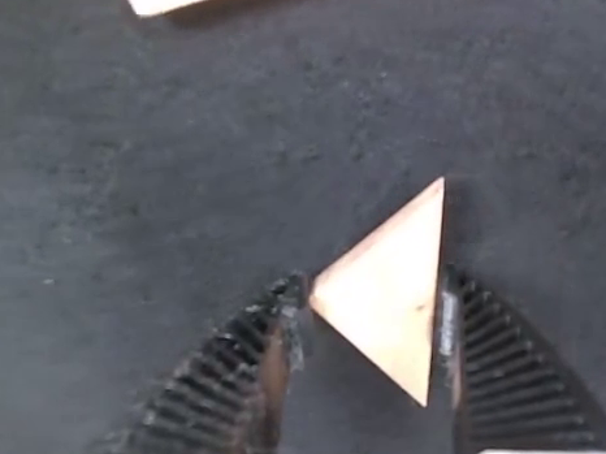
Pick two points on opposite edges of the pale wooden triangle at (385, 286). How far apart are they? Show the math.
Actual size ~ 2.5 cm
Edges: (314, 281), (436, 291)
Size in the image = sqrt((436 - 314)**2 + (291 - 281)**2) = 122 px
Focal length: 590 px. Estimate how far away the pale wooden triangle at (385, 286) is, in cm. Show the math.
Depth = focal length * actual size / size in the image = 590 * 2.5 / 122 = 12.1 cm
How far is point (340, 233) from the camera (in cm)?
12.0
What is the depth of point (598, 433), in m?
0.085
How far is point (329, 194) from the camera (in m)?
0.116
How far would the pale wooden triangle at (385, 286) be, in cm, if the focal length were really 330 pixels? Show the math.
Depth = focal length * actual size / size in the image = 330 * 2.5 / 122 = 6.8 cm
